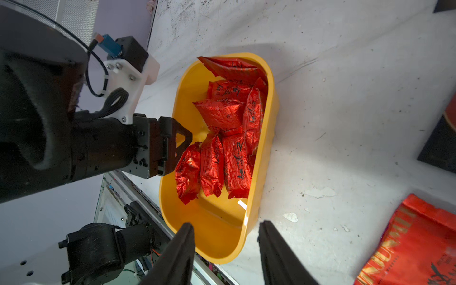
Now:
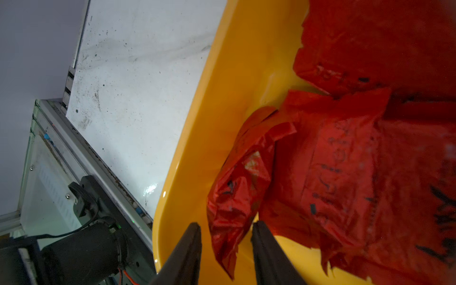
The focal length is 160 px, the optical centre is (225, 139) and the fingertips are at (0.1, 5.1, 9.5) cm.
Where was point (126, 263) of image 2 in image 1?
[154, 245]
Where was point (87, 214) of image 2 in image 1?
[133, 223]
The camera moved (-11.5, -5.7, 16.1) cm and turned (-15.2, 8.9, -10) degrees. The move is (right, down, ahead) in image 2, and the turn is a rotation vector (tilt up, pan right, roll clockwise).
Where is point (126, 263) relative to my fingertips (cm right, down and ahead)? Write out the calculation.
Same point in image 1: (154, 245)
Lens distortion: small
Without the rotation = (154, 245) rotated by (15.2, -8.9, 10) degrees = (119, 184)
Disparity in y = 184 − 263 = -79 px
Pixels from centre = 184 − 139 = 45 px
Depth = (focal length × move down − pixels from centre × move ahead) / disparity = (160 × (-5.7) − 45 × 16.1) / (-79) = (-912 − 724.5) / (-79) = -1636.5 / (-79) = 20.7 cm
Right of the camera ≈ -12.8 cm
Down from the camera ≈ 15.0 cm
From the fingertips = (right, down, depth) − fingertips = (-12.8, 15.0, 20.7) − (0.1, 5.1, 9.5) = (-12.9, 9.9, 11.2) cm
Between the fingers? no
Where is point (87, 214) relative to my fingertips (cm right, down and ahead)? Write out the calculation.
Same point in image 1: (133, 223)
Lens distortion: small, but non-square pixels can throw off triangulation
Depth ≈ 23.3 cm
Right of the camera ≈ -20.1 cm
Down from the camera ≈ 10.3 cm
From the fingertips = (right, down, depth) − fingertips = (-20.1, 10.3, 23.3) − (0.1, 5.1, 9.5) = (-20.2, 5.2, 13.8) cm
Between the fingers? no
